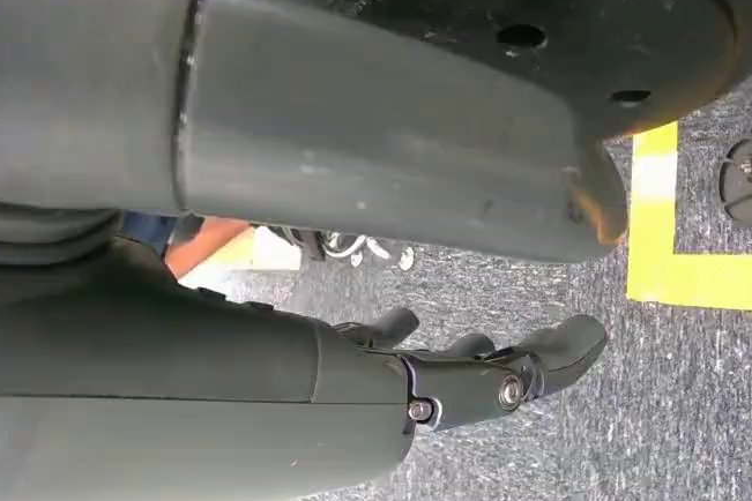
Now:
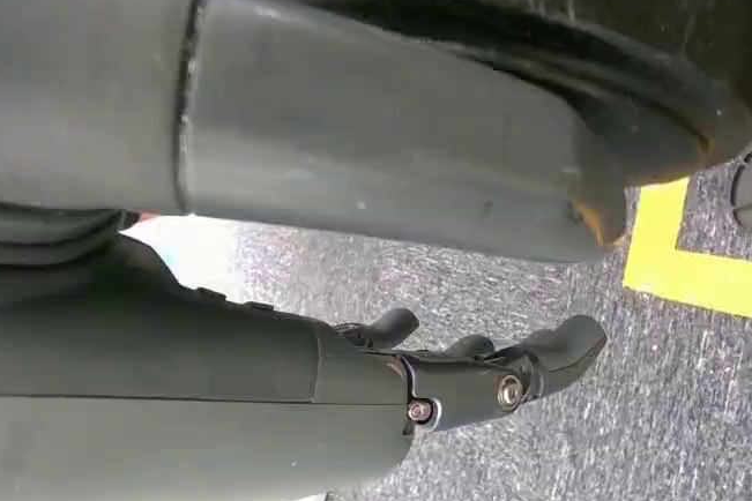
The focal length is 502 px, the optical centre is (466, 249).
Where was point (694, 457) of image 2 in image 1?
[729, 464]
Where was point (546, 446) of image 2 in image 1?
[574, 476]
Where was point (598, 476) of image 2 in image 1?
[633, 500]
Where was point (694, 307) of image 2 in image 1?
[703, 309]
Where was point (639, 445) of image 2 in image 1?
[670, 460]
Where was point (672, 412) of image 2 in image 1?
[699, 420]
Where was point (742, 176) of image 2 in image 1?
[727, 172]
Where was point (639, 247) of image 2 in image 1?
[638, 258]
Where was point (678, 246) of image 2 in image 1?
[676, 251]
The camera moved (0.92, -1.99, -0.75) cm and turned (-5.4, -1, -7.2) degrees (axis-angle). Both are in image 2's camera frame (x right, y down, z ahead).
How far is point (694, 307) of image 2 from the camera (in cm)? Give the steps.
In image 1: (703, 309)
Lens distortion: small
Corrected for the turn = (703, 309) rotated by (5.4, 1, 7.2) degrees = (705, 291)
Disparity in y = 291 - 307 = -16 px
Pixels from centre = 291 - 249 = 42 px
Depth = (focal length * move down - pixels from centre * move ahead) / disparity = (502 * (-1.99) - 42 * (-0.75)) / (-16) = (-998.98 - (-31.5)) / (-16) = -967.48 / (-16) = 60.5 cm
